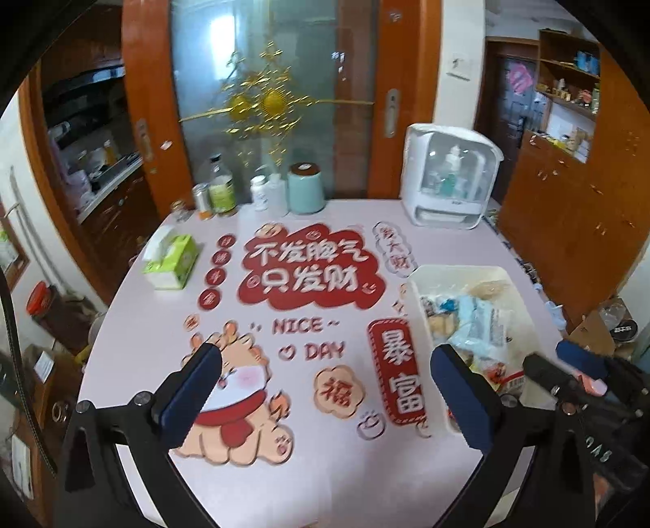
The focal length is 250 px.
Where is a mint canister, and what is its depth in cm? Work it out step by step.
Pixel: (305, 182)
Endpoints: (288, 189), (322, 186)
Span in the image = sqrt((322 - 288)**2 + (189 - 186)**2) = 34 px
Physical span ~ 9.8 cm
Distance from the camera = focal length * physical span / span in the image = 250 * 9.8 / 34 = 72.1 cm
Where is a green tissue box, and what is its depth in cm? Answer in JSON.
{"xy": [167, 273], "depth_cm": 48.2}
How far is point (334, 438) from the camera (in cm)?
31.8
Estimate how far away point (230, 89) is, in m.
0.541
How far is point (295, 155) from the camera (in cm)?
72.4
